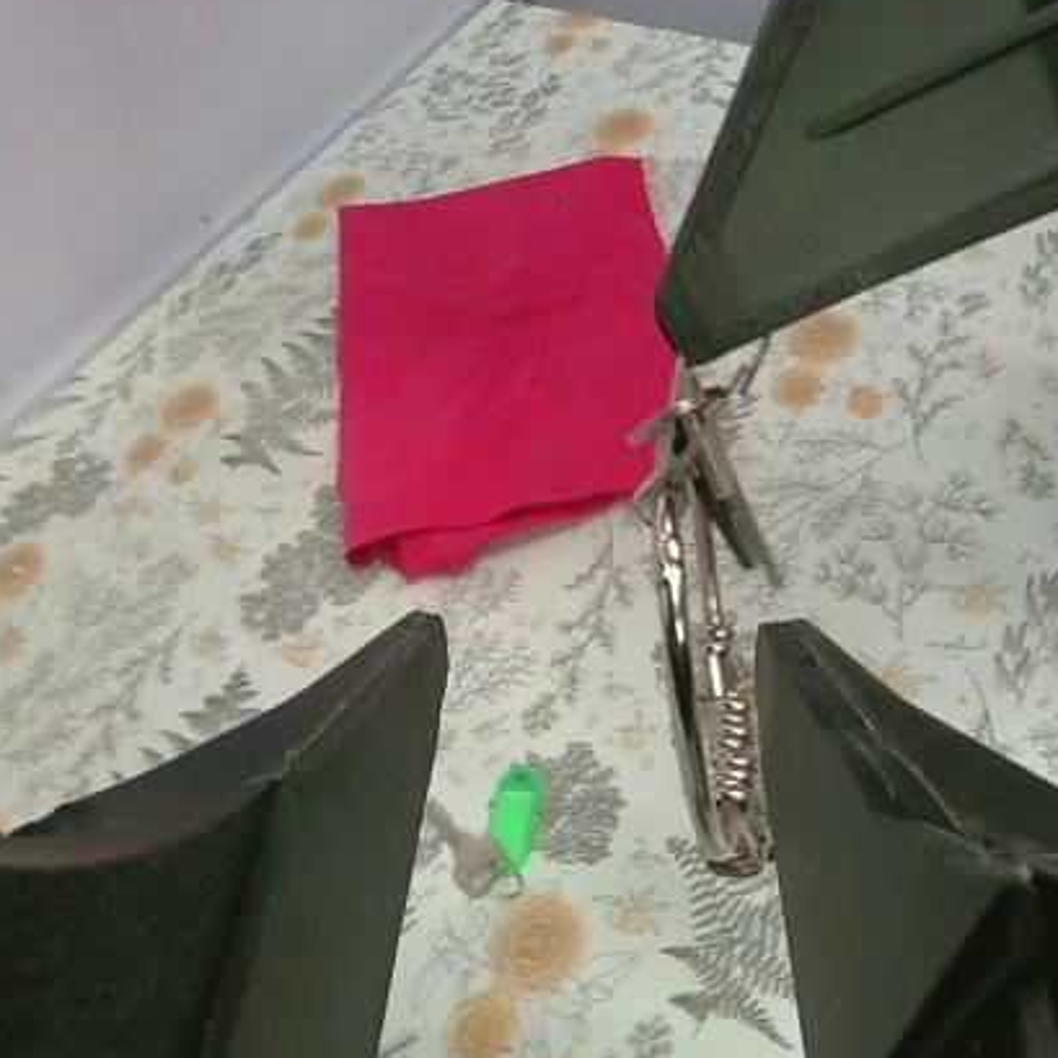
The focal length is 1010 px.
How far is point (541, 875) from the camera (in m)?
0.439
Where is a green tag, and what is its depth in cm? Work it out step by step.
Location: (518, 800)
Opposite edges: (506, 859), (524, 766)
Span in the image = √((524 − 506)² + (859 − 766)²) = 95 px
True span ≈ 4.2 cm
Depth = focal length × true span ÷ span in the image = 1010 × 4.2 ÷ 95 = 44.7 cm
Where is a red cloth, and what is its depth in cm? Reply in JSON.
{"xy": [500, 345], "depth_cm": 60.2}
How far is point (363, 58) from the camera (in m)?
0.835
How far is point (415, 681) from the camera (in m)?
0.132
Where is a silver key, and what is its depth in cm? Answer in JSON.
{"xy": [477, 862], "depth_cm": 44.6}
